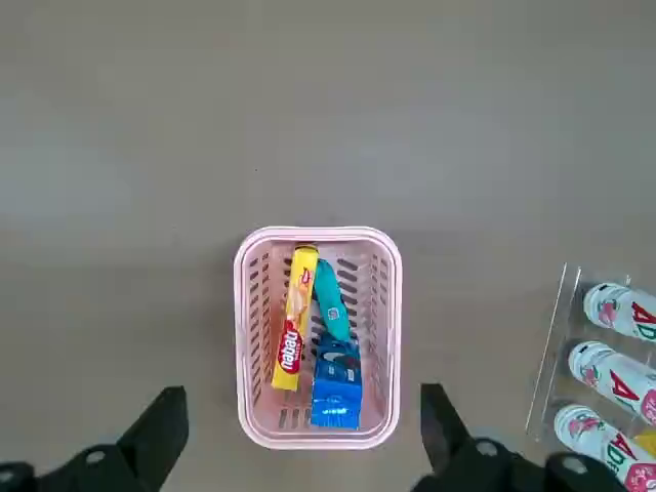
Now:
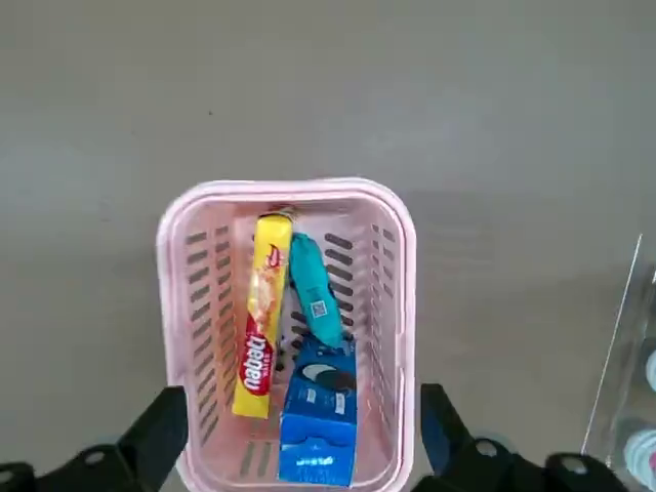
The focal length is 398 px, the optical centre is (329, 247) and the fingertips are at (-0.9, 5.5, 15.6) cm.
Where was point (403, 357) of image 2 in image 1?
[393, 345]
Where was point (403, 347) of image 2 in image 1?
[393, 338]
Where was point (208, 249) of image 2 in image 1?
[259, 270]
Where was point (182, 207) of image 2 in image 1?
[251, 243]
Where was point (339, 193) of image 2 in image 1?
[352, 236]
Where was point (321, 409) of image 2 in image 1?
[339, 377]
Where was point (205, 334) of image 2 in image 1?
[256, 329]
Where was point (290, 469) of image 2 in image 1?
[318, 417]
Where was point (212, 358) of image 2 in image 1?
[259, 346]
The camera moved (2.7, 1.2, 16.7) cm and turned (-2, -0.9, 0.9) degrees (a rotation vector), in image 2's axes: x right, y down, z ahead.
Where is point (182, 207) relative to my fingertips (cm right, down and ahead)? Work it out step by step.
Same point in image 1: (251, 243)
Lens distortion: small
Without the rotation = (251, 243) rotated by (2, 0.9, -0.9) degrees = (257, 230)
Parallax in x = 257 - 182 = 75 px
Pixels from centre = 257 - 329 = -72 px
Depth = (focal length × move right - pixels from centre × move ahead) / parallax = (398 × 2.7 - (-72) × 16.7) / 75 = (1074.6 - (-1202.4)) / 75 = 2277 / 75 = 30.4 cm
Right of the camera = (x - centre x) × depth / focal length = (182 - 329) × 30.4 / 398 = -11.2 cm
Down from the camera = (y - centre y) × depth / focal length = (207 - 247) × 30.4 / 398 = -3.1 cm
Offset = (right, down, depth) - fingertips = (-11.2, -3.1, 30.4) - (-0.9, 5.5, 15.6) = (-10.3, -8.6, 14.8) cm
Would closing now pinch that exact spot? no
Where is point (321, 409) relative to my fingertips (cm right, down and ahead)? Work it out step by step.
Same point in image 1: (339, 377)
Lens distortion: small
Without the rotation = (339, 377) rotated by (2, 0.9, -0.9) degrees = (347, 362)
Parallax in y = 362 - 409 = -47 px
Pixels from centre = 362 - 247 = 115 px
Depth = (focal length × move down - pixels from centre × move ahead) / parallax = (398 × 1.2 - 115 × 16.7) / (-47) = (477.6 - 1920.5) / (-47) = -1442.9 / (-47) = 30.7 cm
Right of the camera = (x - centre x) × depth / focal length = (321 - 329) × 30.7 / 398 = -0.6 cm
Down from the camera = (y - centre y) × depth / focal length = (409 - 247) × 30.7 / 398 = 12.5 cm
Offset = (right, down, depth) - fingertips = (-0.6, 12.5, 30.7) - (-0.9, 5.5, 15.6) = (0.3, 7.0, 15.1) cm
Would closing now pinch that exact spot? no
